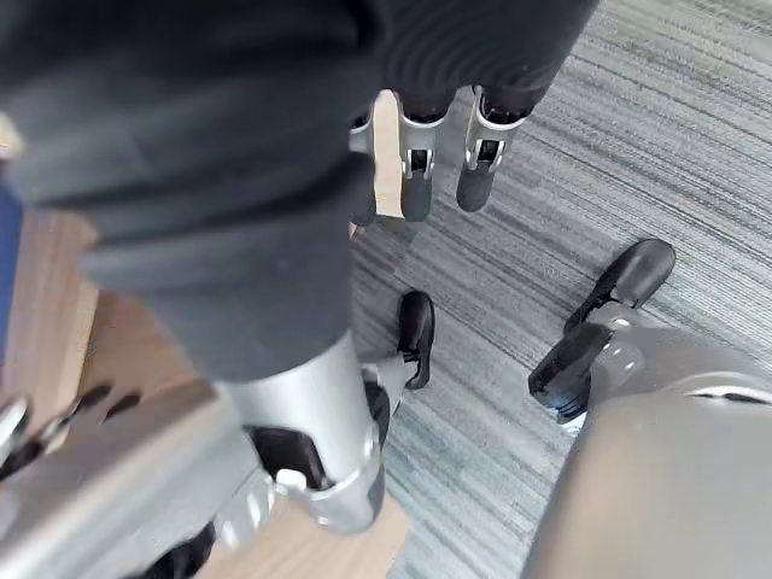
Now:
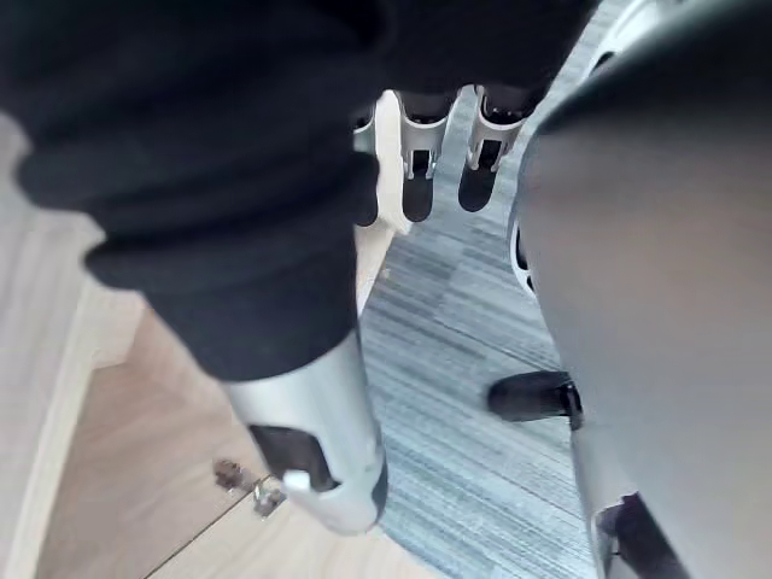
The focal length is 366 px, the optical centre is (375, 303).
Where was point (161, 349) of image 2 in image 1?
hidden
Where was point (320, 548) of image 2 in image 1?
hidden
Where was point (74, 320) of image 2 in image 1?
[81, 322]
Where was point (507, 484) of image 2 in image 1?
[422, 441]
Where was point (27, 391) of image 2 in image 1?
[66, 349]
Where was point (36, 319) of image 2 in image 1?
[68, 316]
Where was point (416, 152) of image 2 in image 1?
on the gripper
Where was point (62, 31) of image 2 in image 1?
on the gripper
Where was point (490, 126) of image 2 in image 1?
on the gripper
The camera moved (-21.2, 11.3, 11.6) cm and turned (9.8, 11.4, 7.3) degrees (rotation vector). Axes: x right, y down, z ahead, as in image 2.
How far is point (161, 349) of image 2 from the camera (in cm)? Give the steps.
Same point in image 1: hidden, so can't triangulate
Depth: about 63.6 cm
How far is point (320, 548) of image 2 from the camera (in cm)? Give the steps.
Same point in image 1: hidden, so can't triangulate
Depth: about 47.6 cm
